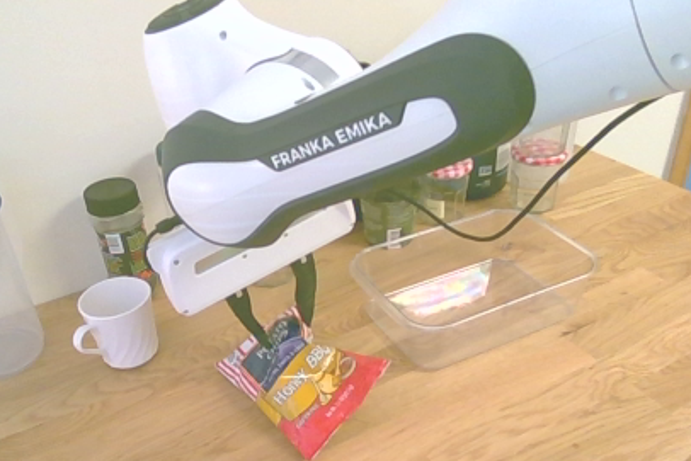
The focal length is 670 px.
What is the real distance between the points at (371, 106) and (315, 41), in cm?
16.7
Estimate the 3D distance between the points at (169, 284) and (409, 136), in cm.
32.0
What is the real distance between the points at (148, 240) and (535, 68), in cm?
37.4
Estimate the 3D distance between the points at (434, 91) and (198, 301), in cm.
36.0
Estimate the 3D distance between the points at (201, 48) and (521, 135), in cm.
25.1
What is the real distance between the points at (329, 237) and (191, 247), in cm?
14.5
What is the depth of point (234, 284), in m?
0.640
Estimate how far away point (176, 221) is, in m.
0.589
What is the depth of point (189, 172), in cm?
42.3
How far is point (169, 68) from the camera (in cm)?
49.2
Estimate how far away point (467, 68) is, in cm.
31.7
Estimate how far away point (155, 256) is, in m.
0.597
